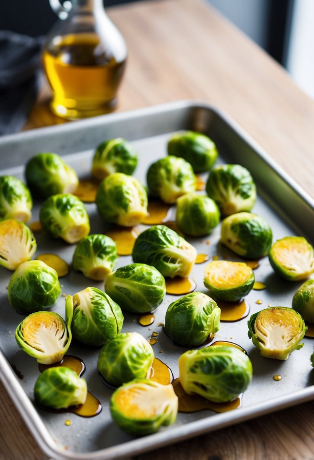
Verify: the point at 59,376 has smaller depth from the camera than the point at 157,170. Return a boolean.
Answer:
True
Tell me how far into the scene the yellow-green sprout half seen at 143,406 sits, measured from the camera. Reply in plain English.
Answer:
It's about 49.2 centimeters away.
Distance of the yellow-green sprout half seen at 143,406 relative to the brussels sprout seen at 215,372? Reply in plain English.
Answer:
Estimated: 4.5 centimeters.
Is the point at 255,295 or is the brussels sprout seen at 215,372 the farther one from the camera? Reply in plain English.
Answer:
The point at 255,295 is deeper.
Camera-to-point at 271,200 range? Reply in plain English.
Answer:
Roughly 67.8 centimeters from the viewpoint.
